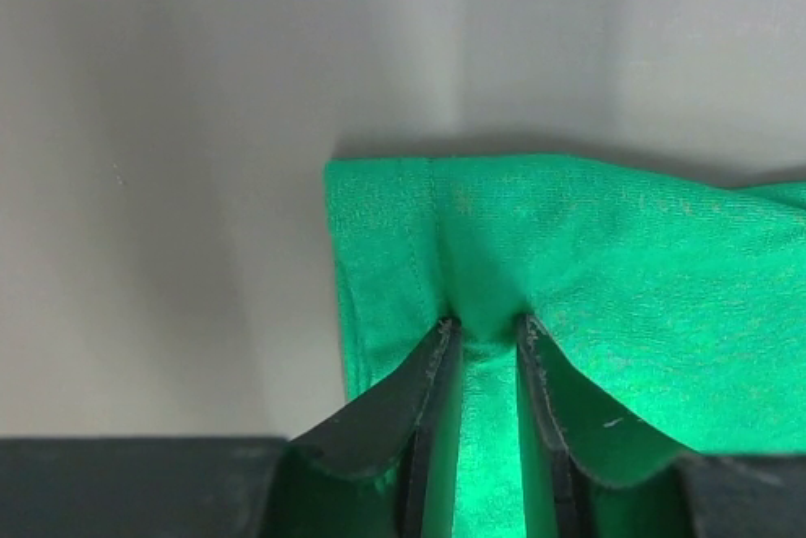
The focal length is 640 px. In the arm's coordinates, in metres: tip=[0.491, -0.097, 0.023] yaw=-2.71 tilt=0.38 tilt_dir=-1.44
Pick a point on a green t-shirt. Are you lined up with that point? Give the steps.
Green t-shirt: at (702, 298)
Going straight down, the gripper lands at: (486, 331)
Offset right in the picture ~ 0.053 m
Offset up in the picture ~ 0.004 m
Picture right, in the arm's axes = (cos(yaw), sin(yaw)) = (cos(-2.71), sin(-2.71)) = (-0.908, -0.418)
Picture up, in the arm's axes = (-sin(yaw), cos(yaw)) = (0.418, -0.908)
Move = offset right * picture right + offset up * picture up = 0.053 * (-0.908, -0.418) + 0.004 * (0.418, -0.908) = (-0.046, -0.026) m
Target = tip + move = (0.491, -0.097) + (-0.046, -0.026) = (0.445, -0.123) m
Distance to move = sqrt((-0.046)**2 + (-0.026)**2) = 0.053 m
Lined up (within 0.02 m)? 0.053 >= 0.02, so no
